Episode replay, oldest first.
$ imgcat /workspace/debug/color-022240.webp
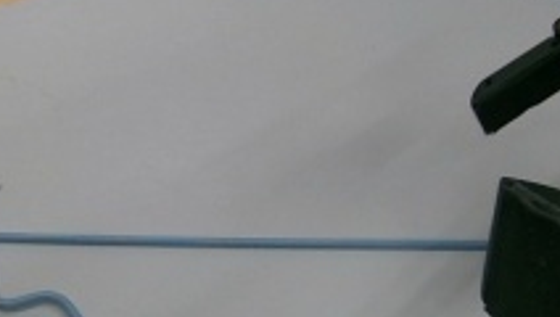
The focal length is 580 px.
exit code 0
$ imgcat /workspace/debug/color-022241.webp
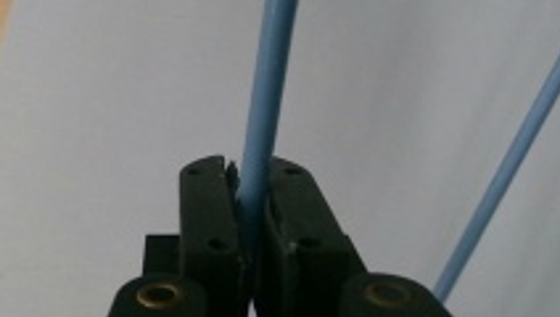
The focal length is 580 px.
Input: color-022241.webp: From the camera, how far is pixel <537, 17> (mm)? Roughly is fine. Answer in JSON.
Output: {"result_mm": 197}
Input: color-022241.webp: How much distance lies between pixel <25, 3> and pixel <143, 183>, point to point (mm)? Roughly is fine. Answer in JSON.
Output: {"result_mm": 227}
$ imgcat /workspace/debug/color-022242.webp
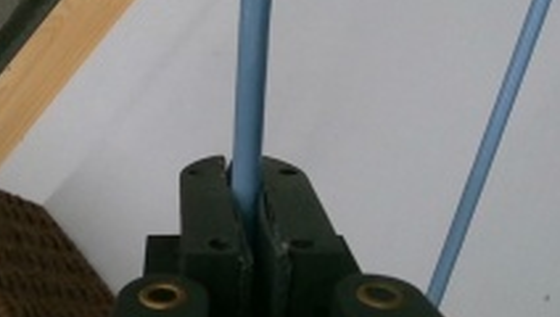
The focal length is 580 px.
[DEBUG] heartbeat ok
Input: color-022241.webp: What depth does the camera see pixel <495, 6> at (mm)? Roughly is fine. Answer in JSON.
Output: {"result_mm": 206}
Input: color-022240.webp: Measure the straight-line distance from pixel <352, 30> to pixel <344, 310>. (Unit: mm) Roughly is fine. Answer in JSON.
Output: {"result_mm": 263}
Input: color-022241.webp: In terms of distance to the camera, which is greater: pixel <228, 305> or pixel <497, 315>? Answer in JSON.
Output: {"result": "pixel <497, 315>"}
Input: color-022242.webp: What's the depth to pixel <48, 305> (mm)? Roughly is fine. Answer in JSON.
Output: {"result_mm": 288}
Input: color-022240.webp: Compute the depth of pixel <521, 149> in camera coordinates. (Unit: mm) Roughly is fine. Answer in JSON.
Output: {"result_mm": 384}
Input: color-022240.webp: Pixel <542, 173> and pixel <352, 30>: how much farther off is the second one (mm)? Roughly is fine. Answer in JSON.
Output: {"result_mm": 101}
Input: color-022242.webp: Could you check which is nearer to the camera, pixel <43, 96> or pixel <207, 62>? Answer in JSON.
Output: {"result": "pixel <207, 62>"}
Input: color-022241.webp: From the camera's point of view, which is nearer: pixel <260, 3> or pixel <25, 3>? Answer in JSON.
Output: {"result": "pixel <260, 3>"}
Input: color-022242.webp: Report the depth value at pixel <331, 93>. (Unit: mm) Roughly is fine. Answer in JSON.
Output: {"result_mm": 369}
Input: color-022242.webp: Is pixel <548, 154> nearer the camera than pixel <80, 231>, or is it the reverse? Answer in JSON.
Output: {"result": "pixel <548, 154>"}
